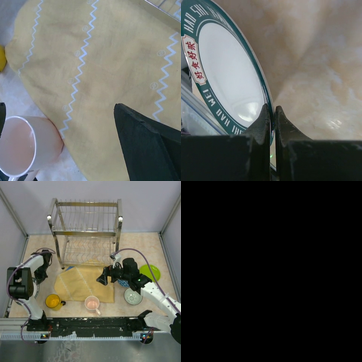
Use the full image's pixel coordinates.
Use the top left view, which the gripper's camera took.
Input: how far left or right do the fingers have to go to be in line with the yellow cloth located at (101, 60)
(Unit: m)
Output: right 0.07
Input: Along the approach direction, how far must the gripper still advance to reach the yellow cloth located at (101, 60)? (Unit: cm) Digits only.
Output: 14
